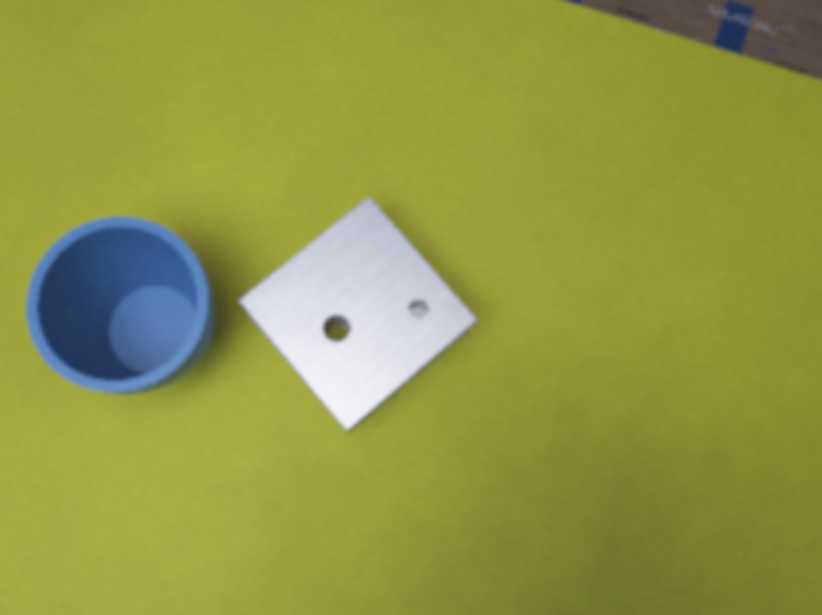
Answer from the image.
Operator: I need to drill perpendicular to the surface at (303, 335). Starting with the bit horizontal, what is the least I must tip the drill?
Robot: 90°
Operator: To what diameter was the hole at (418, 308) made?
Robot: 0.8 cm
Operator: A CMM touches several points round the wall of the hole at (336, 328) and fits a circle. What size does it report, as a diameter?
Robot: 1.1 cm
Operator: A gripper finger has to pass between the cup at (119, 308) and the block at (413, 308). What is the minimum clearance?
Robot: 0.9 cm
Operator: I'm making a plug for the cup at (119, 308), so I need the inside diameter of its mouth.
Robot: 5.5 cm
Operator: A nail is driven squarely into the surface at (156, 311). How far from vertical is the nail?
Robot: 0°
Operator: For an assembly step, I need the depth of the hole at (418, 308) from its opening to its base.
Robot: 1.4 cm
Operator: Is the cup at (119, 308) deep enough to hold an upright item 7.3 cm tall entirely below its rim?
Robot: no
